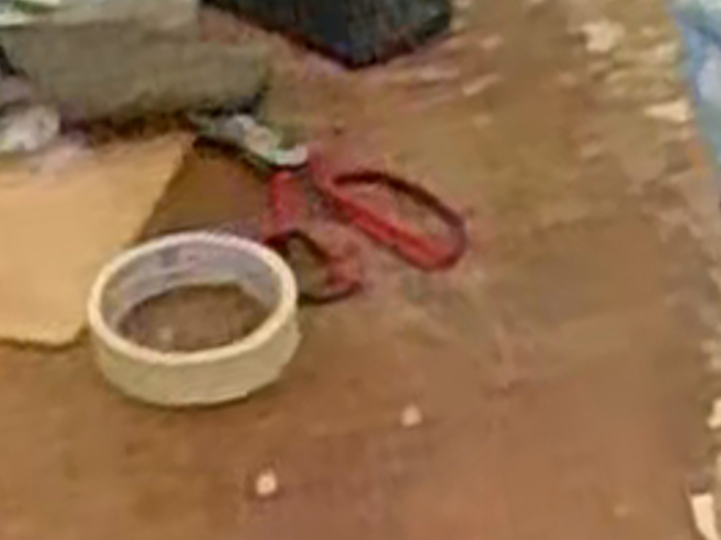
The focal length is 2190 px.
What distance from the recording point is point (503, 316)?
0.95 metres

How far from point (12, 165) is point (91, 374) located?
15.7 cm

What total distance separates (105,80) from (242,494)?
283 millimetres

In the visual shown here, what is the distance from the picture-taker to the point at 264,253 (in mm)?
968

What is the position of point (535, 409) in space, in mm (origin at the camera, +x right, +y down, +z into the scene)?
(73, 58, 910)

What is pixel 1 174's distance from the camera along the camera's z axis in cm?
102.9

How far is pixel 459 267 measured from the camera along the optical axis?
3.236 ft

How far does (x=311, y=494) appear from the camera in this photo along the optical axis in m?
0.87

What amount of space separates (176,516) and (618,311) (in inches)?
8.61

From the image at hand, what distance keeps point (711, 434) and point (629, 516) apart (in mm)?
56

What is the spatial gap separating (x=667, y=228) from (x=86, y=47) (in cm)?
30.8

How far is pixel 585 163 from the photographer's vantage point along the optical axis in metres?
1.04

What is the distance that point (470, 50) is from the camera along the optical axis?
1.13m

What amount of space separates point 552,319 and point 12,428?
234 millimetres

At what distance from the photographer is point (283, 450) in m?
0.89

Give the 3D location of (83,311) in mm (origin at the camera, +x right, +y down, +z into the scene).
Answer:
(-121, 18, 960)

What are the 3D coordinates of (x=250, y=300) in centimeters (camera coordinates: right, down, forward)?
(-4.7, 1.3, 94.1)

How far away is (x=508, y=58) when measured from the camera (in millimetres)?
1121

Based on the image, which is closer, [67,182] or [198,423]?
[198,423]
